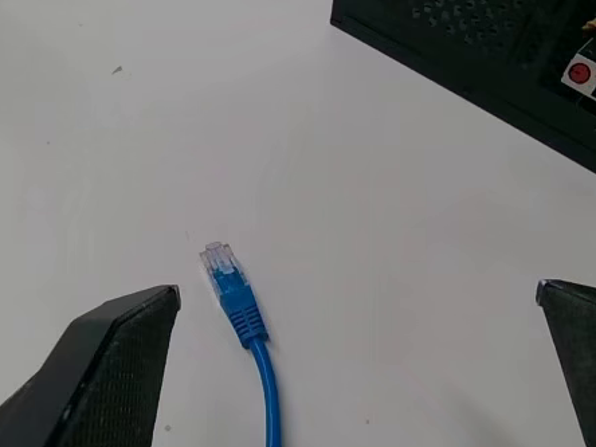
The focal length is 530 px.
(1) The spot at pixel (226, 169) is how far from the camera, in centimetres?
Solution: Approximately 22.9 cm.
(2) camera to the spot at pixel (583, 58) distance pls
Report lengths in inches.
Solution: Approximately 9.4 in.
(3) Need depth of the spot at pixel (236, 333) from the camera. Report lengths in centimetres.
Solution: Approximately 17.5 cm.
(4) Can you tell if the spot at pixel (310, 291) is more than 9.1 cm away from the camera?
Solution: Yes.
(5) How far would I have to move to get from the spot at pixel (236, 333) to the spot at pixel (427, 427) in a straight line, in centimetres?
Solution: Approximately 6.7 cm.
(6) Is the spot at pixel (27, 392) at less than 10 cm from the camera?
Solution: Yes.
